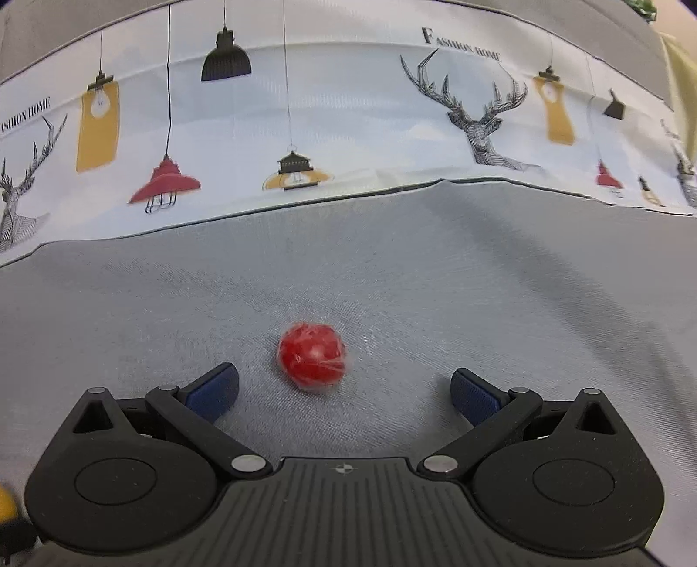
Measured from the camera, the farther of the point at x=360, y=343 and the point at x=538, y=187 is the point at x=538, y=187.
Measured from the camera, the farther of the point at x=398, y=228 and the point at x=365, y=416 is the point at x=398, y=228.
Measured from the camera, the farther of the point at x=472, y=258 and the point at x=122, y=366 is the point at x=472, y=258.
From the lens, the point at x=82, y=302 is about 17.3 centimetres away.
